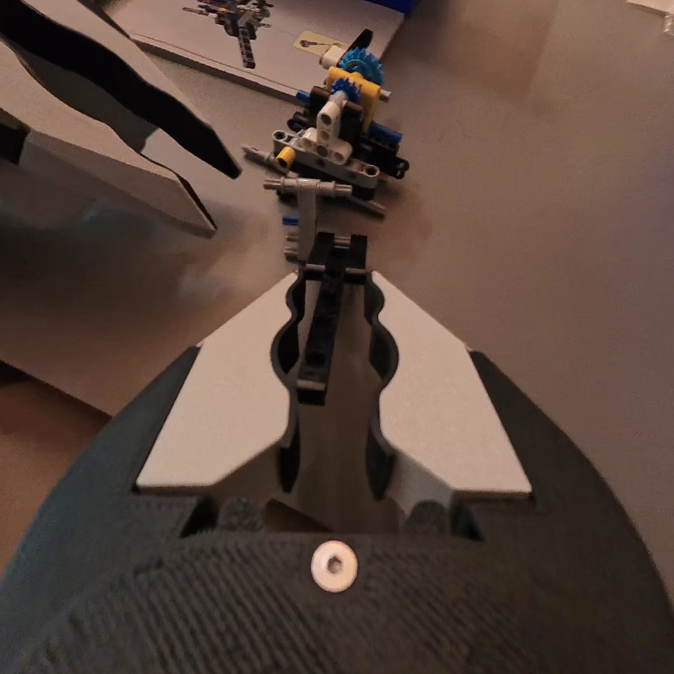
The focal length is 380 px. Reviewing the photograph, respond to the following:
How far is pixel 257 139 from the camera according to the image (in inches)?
8.29

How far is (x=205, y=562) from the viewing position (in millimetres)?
53

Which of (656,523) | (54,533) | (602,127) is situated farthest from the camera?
(602,127)

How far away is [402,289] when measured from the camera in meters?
0.18

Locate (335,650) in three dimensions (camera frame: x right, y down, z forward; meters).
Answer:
(0.000, 0.035, 0.046)

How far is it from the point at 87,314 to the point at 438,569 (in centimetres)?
17.2

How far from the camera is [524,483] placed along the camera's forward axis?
6.6 cm

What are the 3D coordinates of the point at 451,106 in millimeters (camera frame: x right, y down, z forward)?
(76, -155, 237)

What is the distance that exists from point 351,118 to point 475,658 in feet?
0.56

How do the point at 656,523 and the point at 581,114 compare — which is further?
the point at 581,114

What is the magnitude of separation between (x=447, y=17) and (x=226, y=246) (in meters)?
0.27

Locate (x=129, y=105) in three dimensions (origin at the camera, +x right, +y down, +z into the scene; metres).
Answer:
(-0.087, -0.098, 0.150)

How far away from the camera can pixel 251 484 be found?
70 mm

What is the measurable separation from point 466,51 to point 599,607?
1.083ft

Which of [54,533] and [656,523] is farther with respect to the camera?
[656,523]

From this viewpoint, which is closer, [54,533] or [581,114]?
[54,533]

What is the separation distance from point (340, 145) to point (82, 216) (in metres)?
0.13

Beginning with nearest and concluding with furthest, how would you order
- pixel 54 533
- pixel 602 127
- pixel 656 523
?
pixel 54 533 < pixel 656 523 < pixel 602 127

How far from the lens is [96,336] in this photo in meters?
0.16

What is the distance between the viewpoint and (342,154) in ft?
0.53

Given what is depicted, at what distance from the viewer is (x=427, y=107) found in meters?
0.23

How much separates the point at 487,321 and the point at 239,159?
0.16 metres

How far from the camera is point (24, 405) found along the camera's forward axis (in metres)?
0.15
